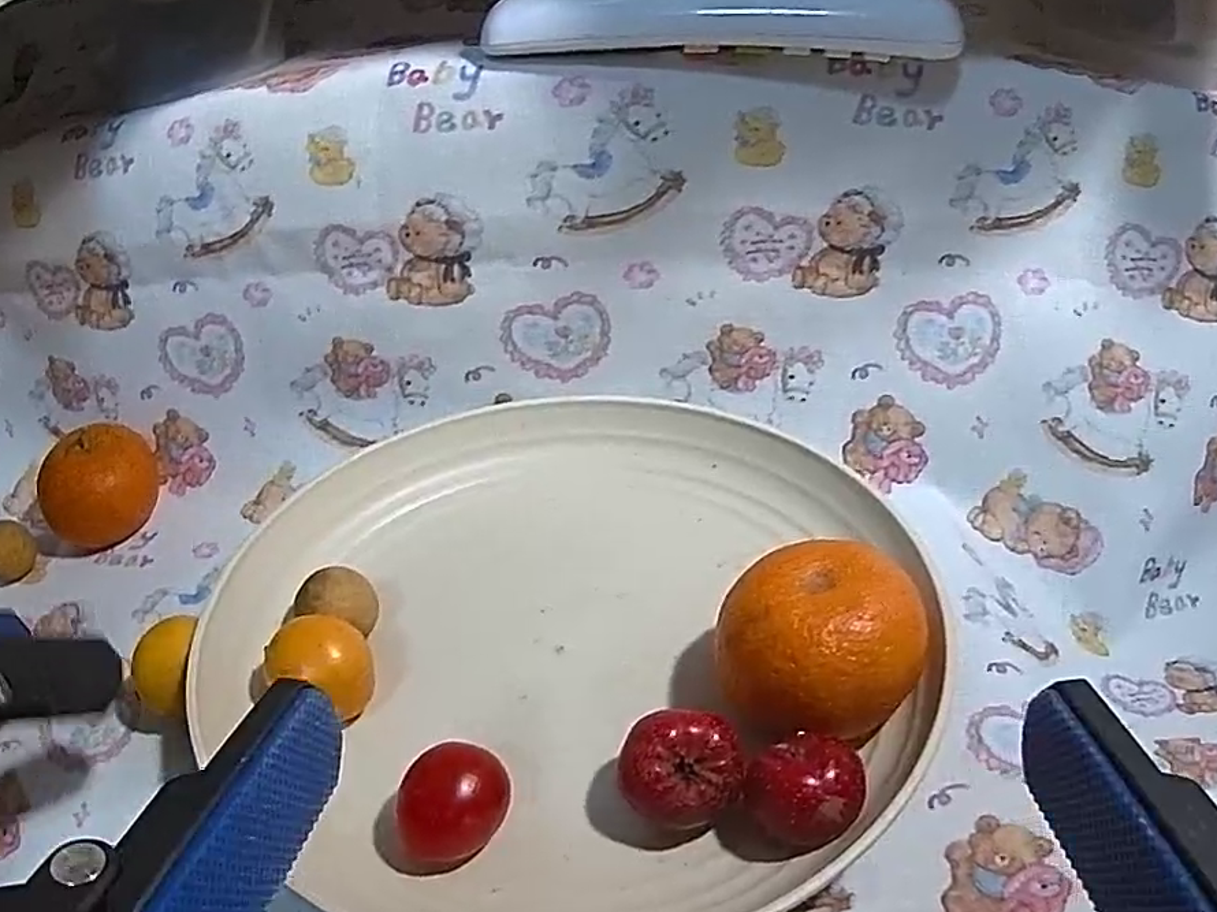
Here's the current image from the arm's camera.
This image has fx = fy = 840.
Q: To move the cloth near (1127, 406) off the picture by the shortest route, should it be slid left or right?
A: right
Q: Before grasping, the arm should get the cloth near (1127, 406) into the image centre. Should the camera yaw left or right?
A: right
